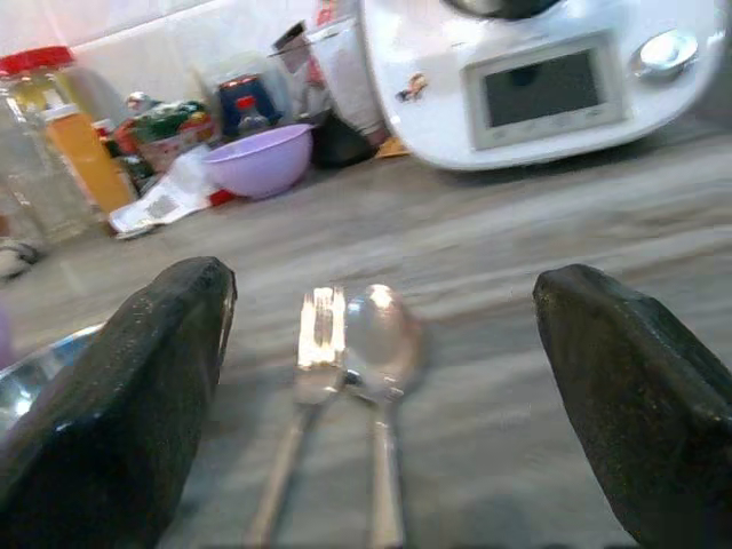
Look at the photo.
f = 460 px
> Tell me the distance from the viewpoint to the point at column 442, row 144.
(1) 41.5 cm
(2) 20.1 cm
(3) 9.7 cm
(1)
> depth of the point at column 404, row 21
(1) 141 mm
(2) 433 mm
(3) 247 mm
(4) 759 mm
(2)
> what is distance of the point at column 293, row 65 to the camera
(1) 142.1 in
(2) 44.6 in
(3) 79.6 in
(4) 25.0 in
(4)
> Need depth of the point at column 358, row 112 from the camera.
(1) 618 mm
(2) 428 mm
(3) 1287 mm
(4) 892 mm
(1)
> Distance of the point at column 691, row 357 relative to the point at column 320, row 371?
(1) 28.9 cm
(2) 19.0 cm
(2)
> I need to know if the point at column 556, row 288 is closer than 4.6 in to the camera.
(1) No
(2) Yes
(2)
